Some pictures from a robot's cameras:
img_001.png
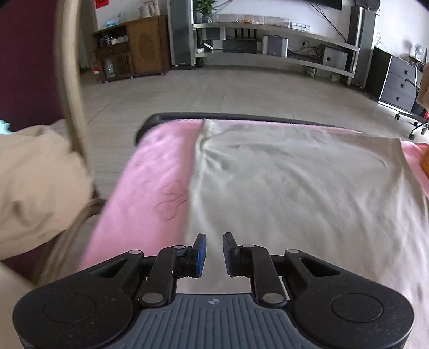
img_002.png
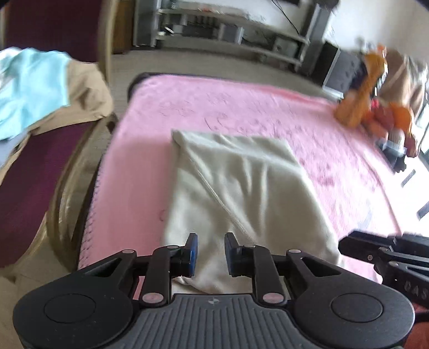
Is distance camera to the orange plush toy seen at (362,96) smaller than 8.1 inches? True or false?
False
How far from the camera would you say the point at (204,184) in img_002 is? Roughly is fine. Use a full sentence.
The point at (204,184) in img_002 appears at a camera distance of 9 inches.
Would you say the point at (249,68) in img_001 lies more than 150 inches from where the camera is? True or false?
False
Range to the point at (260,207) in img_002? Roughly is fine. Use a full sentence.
The z-distance from the camera to the point at (260,207) in img_002 is 9 inches.
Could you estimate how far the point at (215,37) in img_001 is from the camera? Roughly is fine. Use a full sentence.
The point at (215,37) in img_001 lies at roughly 68 inches from the camera.
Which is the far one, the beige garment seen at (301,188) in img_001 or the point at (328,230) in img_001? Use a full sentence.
Of the beige garment seen at (301,188) in img_001 and the point at (328,230) in img_001, the more remote from the camera is the beige garment seen at (301,188) in img_001.
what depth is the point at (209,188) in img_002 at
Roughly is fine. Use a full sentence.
From the lens, the point at (209,188) in img_002 is about 9 inches away.
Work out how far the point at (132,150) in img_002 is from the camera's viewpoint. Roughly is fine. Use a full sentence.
The camera is separated from the point at (132,150) in img_002 by 11 inches.
